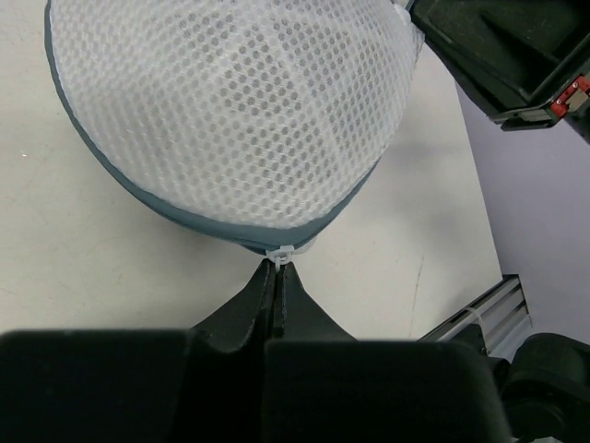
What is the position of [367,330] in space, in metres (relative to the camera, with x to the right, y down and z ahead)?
(0.073, 0.105, 0.355)

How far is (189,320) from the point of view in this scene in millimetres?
244

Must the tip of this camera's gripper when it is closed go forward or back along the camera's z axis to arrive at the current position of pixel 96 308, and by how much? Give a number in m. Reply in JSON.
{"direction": "forward", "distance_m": 0.060}

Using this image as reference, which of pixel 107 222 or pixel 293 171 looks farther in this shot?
pixel 107 222

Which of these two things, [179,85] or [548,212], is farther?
[548,212]

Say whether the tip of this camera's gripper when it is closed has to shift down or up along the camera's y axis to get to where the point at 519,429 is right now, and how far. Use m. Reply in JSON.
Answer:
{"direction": "down", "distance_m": 0.164}

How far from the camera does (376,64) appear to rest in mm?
149

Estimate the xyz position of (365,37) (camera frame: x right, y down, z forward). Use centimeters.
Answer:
(2.9, -7.6, 14.6)

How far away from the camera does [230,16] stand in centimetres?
12.9

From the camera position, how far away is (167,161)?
12.9 cm

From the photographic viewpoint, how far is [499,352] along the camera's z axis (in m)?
0.52

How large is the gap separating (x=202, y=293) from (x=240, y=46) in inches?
6.81

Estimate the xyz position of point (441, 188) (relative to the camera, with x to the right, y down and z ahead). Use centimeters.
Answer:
(20.4, -4.9, 49.7)

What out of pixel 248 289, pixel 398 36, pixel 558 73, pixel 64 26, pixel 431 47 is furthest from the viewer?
pixel 431 47

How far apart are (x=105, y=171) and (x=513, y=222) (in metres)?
0.61

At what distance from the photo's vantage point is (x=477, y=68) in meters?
0.19

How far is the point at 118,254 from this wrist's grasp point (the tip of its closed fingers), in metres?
0.13

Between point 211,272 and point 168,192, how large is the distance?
0.14m

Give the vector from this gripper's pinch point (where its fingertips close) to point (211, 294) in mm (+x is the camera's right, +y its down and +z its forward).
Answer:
(-53, 33, 108)

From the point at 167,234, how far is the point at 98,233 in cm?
4.3

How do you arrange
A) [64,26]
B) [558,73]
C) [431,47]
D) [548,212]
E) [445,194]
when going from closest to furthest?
[64,26] → [558,73] → [431,47] → [445,194] → [548,212]

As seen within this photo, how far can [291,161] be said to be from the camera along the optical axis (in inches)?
5.47

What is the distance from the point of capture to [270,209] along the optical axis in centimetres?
13.8

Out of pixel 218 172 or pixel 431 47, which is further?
pixel 431 47

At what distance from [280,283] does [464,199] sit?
499mm

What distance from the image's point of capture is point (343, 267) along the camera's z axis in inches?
13.70

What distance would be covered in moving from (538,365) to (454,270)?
6.98 inches
